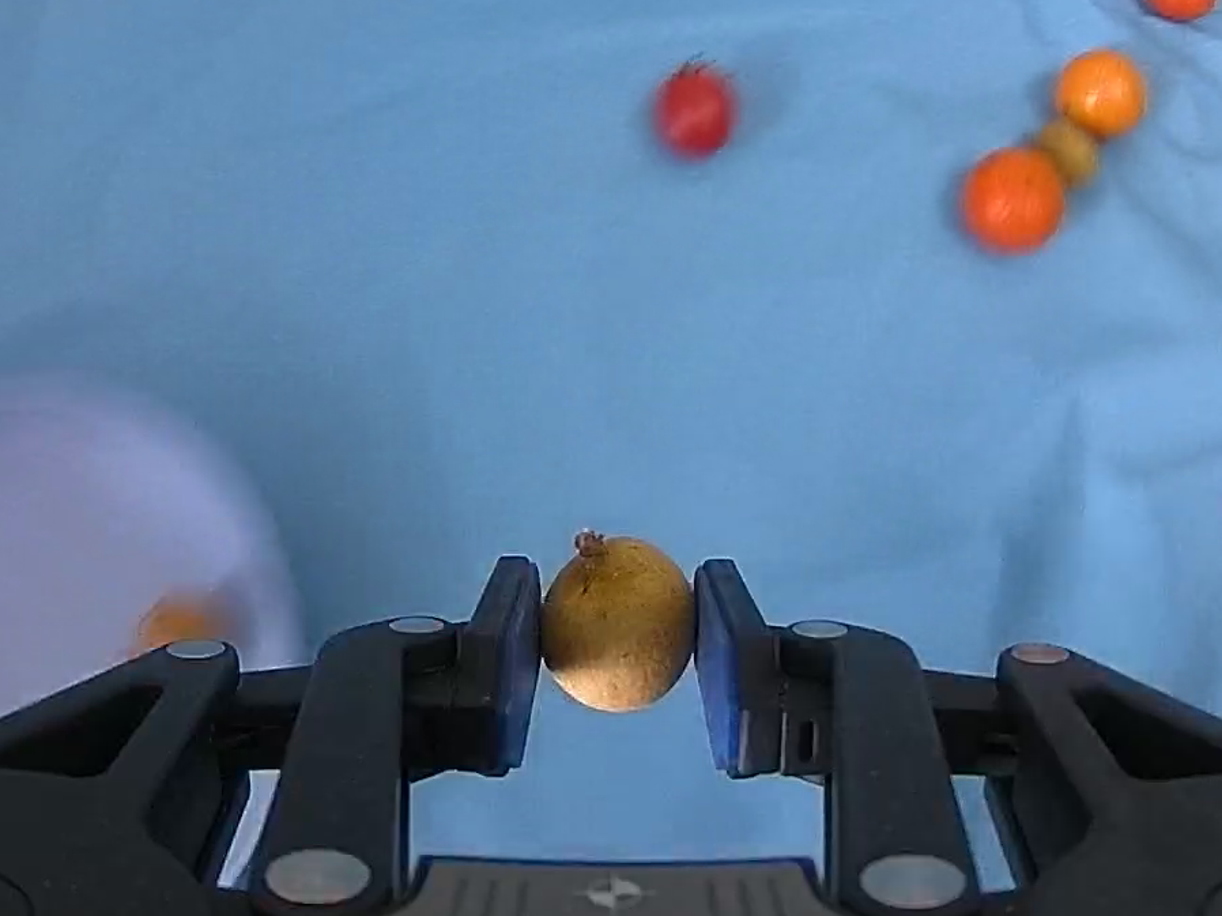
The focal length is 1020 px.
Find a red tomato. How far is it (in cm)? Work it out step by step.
Pixel: (700, 94)
Edges: (694, 63), (694, 157)
Apparent span = 157 - 63 = 94 px
True span ≈ 3.4 cm
Depth = focal length × true span / apparent span = 1020 × 3.4 / 94 = 36.9 cm
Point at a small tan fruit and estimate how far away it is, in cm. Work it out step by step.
Pixel: (617, 629)
Edges: (606, 711), (629, 538)
Apparent span = √((629 - 606)² + (711 - 538)²) = 175 px
True span ≈ 2.4 cm
Depth = focal length × true span / apparent span = 1020 × 2.4 / 175 = 14.0 cm
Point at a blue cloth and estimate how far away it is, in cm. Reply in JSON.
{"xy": [351, 192], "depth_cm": 34.8}
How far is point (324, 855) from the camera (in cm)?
6.2
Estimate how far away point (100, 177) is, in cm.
34.8
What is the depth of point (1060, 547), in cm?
29.3
